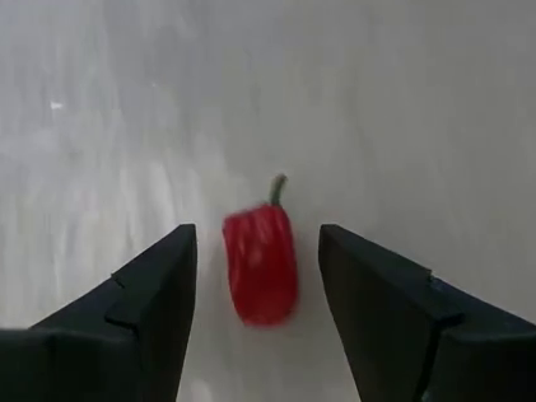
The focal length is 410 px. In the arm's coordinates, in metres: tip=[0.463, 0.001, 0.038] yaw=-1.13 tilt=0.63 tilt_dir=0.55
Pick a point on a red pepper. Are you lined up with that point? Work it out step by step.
Red pepper: pixel (262, 272)
Where the gripper would land if lowered straight down: (262, 251)
Error right in the image ~ -0.001 m
Error up in the image ~ -0.006 m
Image right, in the arm's axes = (cos(yaw), sin(yaw)) = (cos(-1.13), sin(-1.13)) = (0.427, -0.904)
Image up, in the arm's axes = (-sin(yaw), cos(yaw)) = (0.904, 0.427)
Move = error right * image right + error up * image up = -0.001 * (0.427, -0.904) + (-0.006) * (0.904, 0.427) = (-0.006, -0.002) m
Target = tip + move = (0.463, 0.001) + (-0.006, -0.002) = (0.457, -0.001) m
Distance to move = sqrt((-0.006)**2 + (-0.002)**2) = 0.006 m
Lined up (within 0.02 m)? 0.006 < 0.02, so yes
